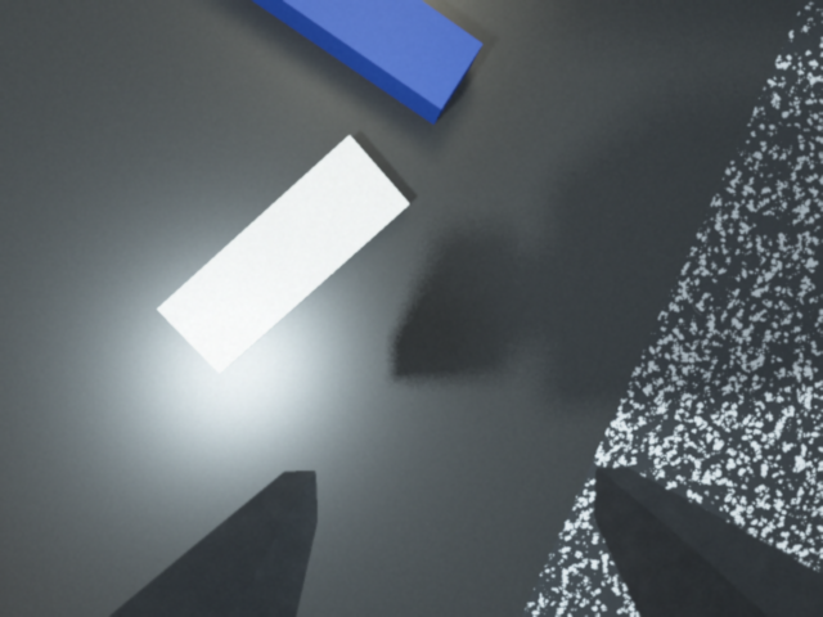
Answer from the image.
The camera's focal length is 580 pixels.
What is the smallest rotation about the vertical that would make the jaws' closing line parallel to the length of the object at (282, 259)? 41 deg
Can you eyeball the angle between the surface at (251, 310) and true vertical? 90 deg
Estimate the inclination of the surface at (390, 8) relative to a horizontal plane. 0 deg
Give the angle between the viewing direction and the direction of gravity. 7 deg
